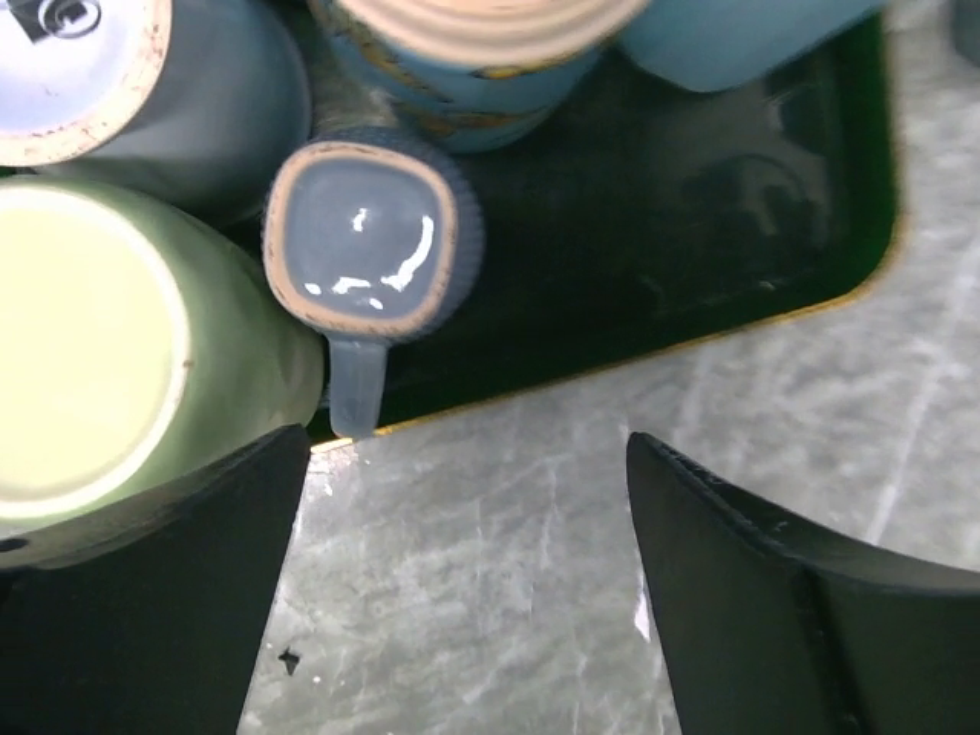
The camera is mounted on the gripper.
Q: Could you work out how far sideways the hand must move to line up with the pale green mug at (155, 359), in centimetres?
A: 6.5 cm to the left
